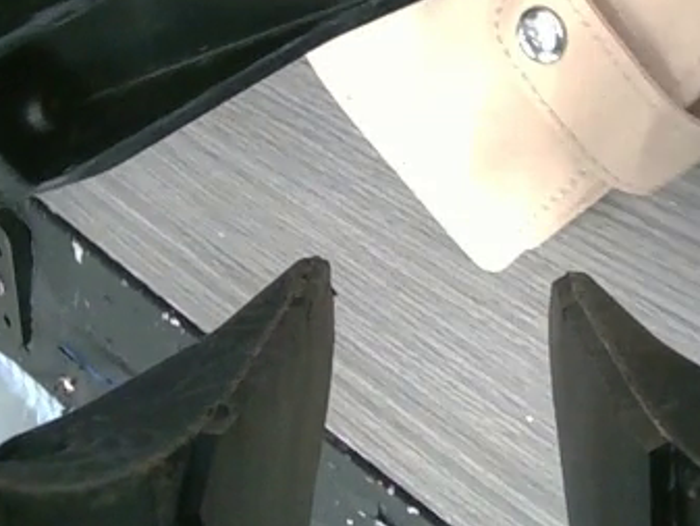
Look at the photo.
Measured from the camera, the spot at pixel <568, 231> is 0.193 m away.
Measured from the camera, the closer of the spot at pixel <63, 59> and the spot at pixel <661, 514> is the spot at pixel <661, 514>.
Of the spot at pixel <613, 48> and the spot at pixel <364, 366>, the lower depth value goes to the spot at pixel <613, 48>.
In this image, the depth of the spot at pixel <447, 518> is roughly 0.271 m.
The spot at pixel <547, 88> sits 0.152 m from the camera.
